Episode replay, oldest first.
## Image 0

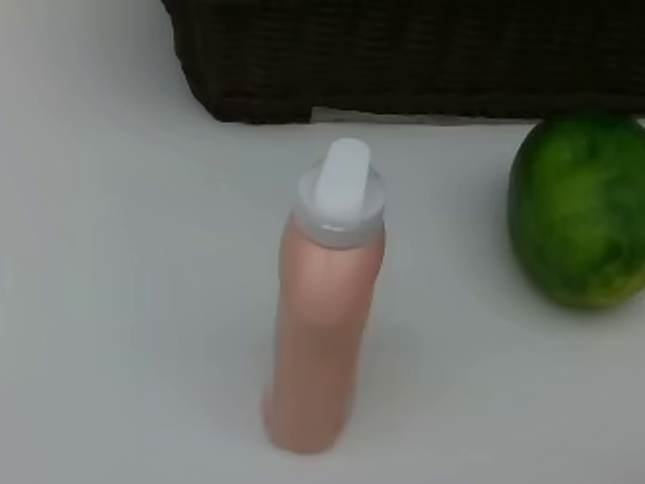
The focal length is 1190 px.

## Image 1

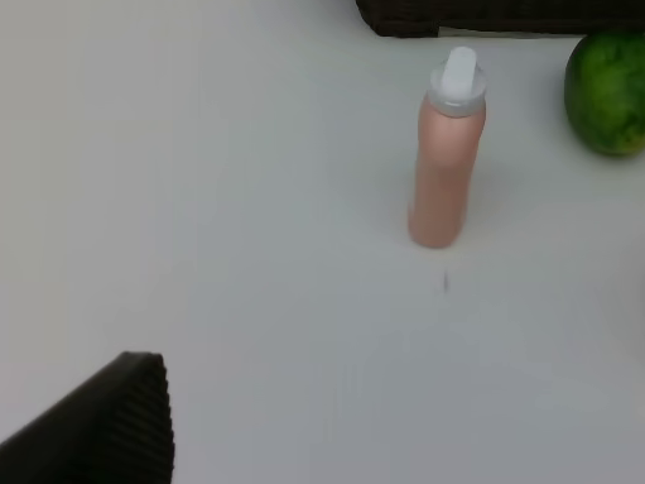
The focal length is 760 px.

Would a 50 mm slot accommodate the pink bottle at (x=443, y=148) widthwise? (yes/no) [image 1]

Yes

